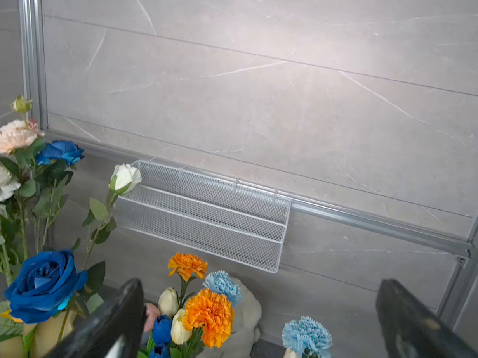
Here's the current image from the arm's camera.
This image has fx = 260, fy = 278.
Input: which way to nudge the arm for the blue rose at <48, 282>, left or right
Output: left
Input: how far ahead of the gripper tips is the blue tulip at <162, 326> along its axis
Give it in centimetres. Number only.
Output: 18.1
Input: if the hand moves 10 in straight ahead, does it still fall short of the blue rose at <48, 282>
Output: no
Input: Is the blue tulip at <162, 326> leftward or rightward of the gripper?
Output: left
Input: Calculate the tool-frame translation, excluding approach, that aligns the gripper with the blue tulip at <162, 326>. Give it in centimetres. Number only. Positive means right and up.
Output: (-16.5, -33.7)
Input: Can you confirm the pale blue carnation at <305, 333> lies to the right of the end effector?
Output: yes
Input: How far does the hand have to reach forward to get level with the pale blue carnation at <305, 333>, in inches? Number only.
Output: 6.4
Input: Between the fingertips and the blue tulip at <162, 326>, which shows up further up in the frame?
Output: the fingertips
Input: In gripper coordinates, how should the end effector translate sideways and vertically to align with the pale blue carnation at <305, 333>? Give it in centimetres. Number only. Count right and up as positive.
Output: (5.5, -31.8)
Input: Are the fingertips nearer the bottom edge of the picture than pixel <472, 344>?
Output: no
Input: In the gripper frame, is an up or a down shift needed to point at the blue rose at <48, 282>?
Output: down
